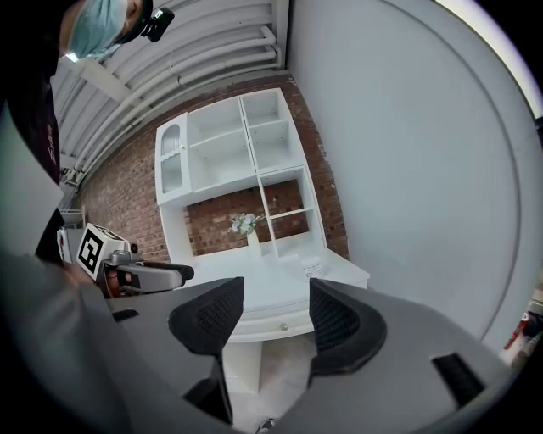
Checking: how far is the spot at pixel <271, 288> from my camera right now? 44.7 cm
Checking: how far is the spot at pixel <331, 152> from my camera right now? 94.5 cm
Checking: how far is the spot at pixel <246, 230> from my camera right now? 79.6 cm
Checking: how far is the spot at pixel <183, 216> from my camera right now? 95.6 cm
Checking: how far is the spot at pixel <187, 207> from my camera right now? 104.0 cm
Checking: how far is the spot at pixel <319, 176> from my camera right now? 103.0 cm
